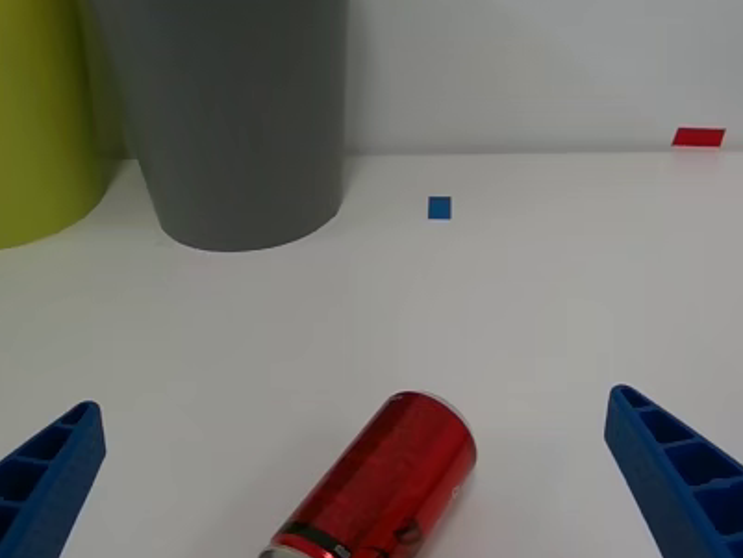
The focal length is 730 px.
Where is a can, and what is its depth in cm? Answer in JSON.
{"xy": [373, 512], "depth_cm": 29.4}
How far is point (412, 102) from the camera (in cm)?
67.6
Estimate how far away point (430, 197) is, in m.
0.62
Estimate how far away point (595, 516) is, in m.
0.34
